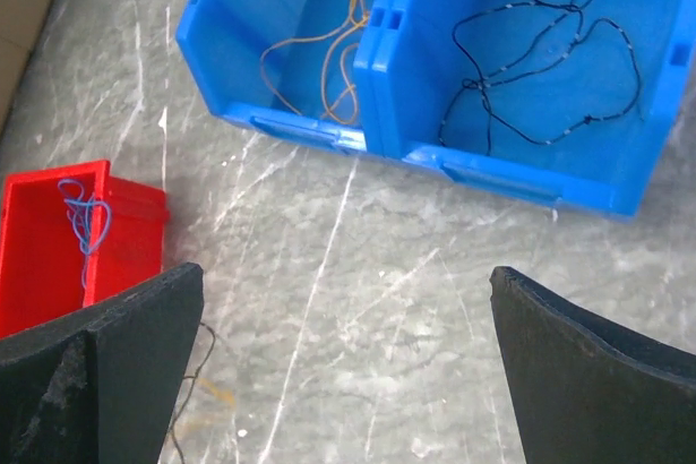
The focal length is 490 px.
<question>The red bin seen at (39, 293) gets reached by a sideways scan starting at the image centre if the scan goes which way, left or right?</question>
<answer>left</answer>
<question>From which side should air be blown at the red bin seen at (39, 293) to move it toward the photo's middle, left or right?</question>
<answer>left</answer>
